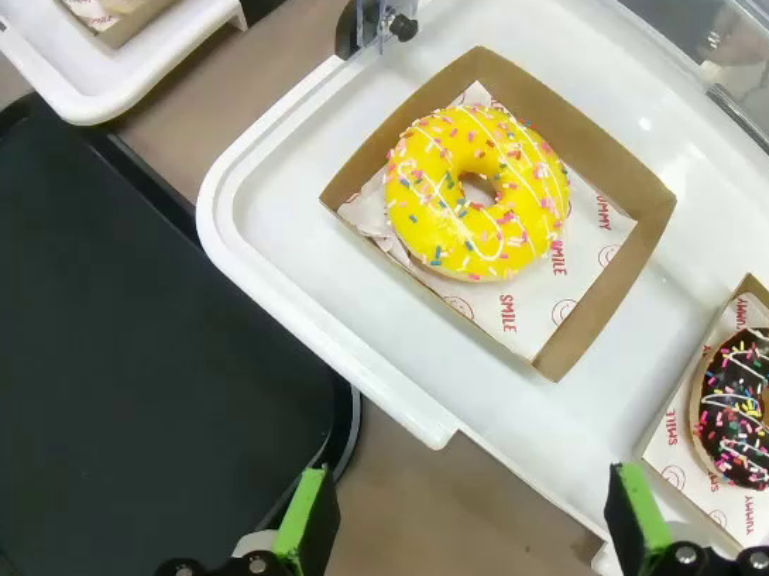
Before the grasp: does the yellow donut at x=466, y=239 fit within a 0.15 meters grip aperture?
Yes.
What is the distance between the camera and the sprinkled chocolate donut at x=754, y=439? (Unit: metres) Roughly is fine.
0.23
